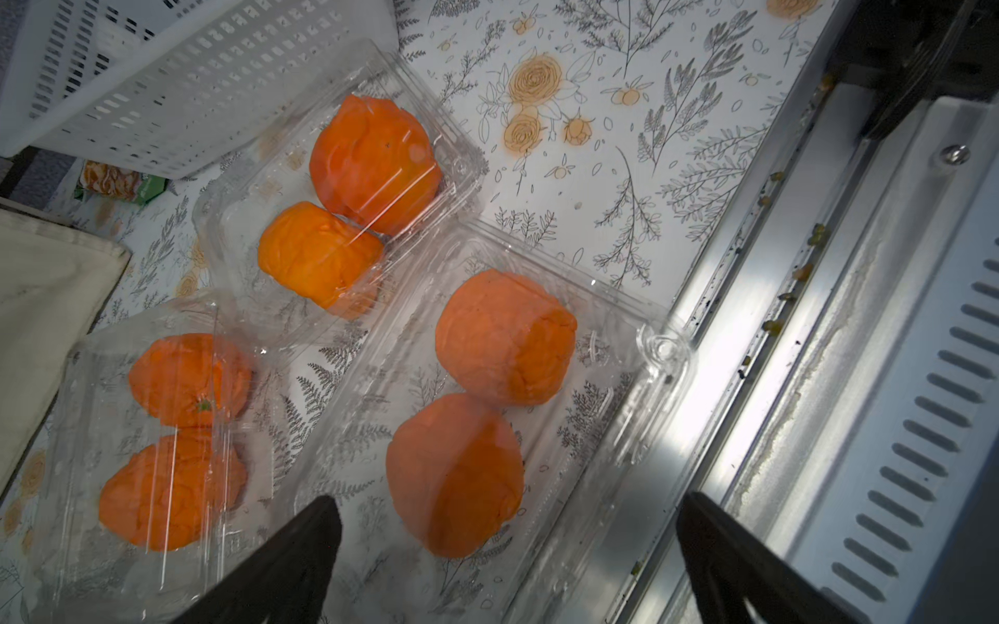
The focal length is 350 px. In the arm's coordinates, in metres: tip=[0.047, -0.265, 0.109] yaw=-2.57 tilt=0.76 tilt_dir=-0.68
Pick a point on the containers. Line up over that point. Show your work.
Containers: at (659, 345)
Where the gripper would land: (559, 456)
Offset right in the image ≈ 0.055 m
Offset up in the image ≈ 0.055 m
Image right, in the arm's axes = (cos(yaw), sin(yaw)) = (cos(-2.57), sin(-2.57)) = (-0.841, -0.541)
Image up, in the arm's axes = (-sin(yaw), cos(yaw)) = (0.541, -0.841)
Move = offset right × image right + offset up × image up = 0.055 × (-0.841, -0.541) + 0.055 × (0.541, -0.841) = (-0.016, -0.076) m
Target = tip + move = (0.047, -0.265) + (-0.016, -0.076) = (0.031, -0.341) m
Distance to move = √((-0.016)² + (-0.076)²) = 0.078 m
Already lined up (within 0.02 m)? 0.078 ≥ 0.02, so no
